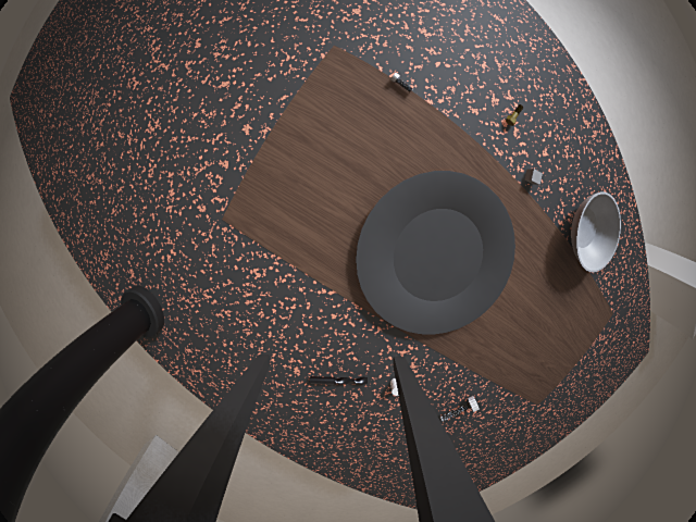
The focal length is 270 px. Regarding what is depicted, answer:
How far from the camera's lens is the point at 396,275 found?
1.076 ft

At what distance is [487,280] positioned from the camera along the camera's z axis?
0.323 m

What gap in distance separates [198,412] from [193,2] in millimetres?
2068

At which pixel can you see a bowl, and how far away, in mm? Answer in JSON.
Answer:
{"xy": [596, 231], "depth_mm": 303}

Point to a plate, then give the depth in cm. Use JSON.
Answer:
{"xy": [435, 252], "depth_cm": 31.9}

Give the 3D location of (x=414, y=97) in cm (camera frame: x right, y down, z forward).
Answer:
(7.9, -19.3, 26.7)

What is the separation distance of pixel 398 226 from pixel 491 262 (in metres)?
0.136

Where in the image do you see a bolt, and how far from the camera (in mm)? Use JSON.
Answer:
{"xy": [400, 82], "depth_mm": 254}

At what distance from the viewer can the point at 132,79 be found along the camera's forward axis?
24.5 centimetres

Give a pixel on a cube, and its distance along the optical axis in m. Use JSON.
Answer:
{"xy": [533, 176], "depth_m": 0.276}

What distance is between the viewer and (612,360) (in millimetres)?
400

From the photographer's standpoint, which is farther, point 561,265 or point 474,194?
point 561,265

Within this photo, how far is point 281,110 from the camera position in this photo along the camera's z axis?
0.899 feet

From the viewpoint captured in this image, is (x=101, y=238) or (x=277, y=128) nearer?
(x=277, y=128)

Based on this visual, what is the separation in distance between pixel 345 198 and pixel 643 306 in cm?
75.5

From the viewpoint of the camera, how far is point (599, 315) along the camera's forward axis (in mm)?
357

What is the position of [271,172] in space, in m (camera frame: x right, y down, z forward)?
(-0.091, -0.105, 0.296)

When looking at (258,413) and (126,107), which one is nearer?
(126,107)

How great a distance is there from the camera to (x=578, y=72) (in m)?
0.232

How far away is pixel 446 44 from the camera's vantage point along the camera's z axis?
0.796ft

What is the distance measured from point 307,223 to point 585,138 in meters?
0.446
